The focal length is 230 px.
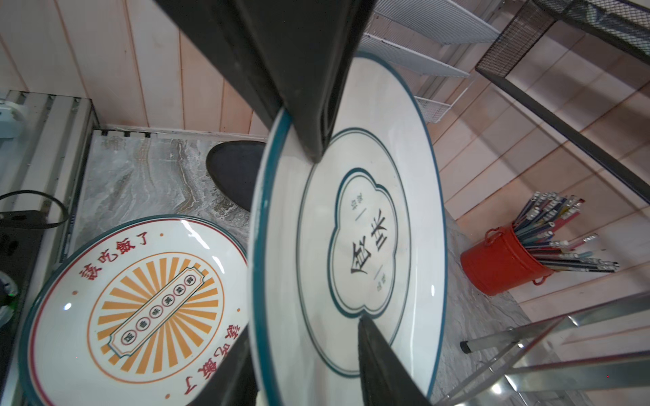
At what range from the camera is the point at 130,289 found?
250 millimetres

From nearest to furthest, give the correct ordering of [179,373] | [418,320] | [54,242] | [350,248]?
[350,248] < [418,320] < [179,373] < [54,242]

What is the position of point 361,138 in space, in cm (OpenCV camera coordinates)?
(3.1, -3.3, 13.4)

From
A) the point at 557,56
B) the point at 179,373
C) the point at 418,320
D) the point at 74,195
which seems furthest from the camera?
the point at 557,56

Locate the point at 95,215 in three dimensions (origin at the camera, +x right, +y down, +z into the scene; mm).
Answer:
(-269, 19, 287)

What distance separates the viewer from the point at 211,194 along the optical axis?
363 millimetres

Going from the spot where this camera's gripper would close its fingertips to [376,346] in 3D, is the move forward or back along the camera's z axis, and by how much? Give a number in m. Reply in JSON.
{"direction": "back", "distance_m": 0.020}

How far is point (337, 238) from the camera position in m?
0.116

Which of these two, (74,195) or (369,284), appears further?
(74,195)

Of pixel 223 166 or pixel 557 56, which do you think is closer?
pixel 223 166

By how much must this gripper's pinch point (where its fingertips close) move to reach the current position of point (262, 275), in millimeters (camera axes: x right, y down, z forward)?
(-11, -32, -35)

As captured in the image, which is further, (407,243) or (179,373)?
(179,373)

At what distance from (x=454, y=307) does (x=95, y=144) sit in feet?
2.093

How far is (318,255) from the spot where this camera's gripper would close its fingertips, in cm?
2.8

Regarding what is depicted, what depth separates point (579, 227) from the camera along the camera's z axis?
41.4 cm

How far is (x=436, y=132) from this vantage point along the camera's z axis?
0.625 meters

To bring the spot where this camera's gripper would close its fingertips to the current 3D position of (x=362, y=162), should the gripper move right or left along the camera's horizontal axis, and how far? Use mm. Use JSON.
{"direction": "right", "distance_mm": 33}

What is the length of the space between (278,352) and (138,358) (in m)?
0.243

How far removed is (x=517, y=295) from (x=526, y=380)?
434 millimetres

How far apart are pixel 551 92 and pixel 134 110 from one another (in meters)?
0.793

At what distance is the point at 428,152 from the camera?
0.599ft

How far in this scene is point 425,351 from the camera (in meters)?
0.160

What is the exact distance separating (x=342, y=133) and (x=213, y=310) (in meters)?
0.250

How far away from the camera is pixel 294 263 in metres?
0.088

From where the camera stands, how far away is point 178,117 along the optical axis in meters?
0.462

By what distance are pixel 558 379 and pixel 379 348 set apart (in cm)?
18.5

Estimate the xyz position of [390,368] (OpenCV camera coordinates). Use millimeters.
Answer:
(24, 46, 66)
